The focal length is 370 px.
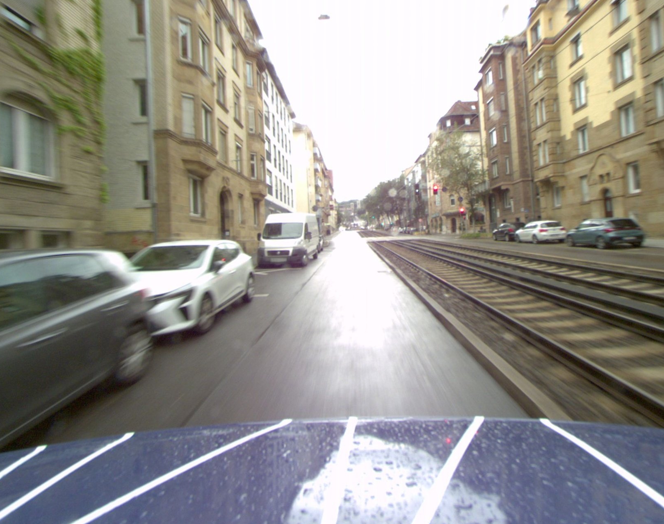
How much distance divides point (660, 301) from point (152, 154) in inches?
631

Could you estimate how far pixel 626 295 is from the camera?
7.00 meters

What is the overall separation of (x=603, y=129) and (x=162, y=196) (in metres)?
25.4

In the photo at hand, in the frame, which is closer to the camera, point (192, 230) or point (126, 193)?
point (126, 193)

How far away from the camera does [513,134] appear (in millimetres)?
34684

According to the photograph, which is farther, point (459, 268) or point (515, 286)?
point (459, 268)

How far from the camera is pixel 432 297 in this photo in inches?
330

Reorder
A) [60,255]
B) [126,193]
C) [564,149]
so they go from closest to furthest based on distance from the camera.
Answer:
[60,255] → [126,193] → [564,149]

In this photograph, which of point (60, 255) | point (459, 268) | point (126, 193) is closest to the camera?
point (60, 255)

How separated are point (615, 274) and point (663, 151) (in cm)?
1333

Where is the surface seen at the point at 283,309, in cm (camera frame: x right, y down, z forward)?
(-99, 98, 810)

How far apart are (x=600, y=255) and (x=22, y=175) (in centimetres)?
1929

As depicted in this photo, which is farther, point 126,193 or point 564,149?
point 564,149

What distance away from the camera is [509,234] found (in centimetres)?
2720

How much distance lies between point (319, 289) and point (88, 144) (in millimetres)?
7297

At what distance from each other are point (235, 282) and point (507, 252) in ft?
47.3

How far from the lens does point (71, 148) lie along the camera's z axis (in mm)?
9557

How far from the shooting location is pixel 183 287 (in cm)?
576

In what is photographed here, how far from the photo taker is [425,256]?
19173mm

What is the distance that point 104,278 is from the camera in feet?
13.5

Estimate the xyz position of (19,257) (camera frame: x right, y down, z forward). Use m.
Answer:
(-6.57, -0.15, 8.35)

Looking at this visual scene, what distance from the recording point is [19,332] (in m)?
2.94

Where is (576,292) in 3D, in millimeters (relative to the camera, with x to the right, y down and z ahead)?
(5135, 626, 7604)
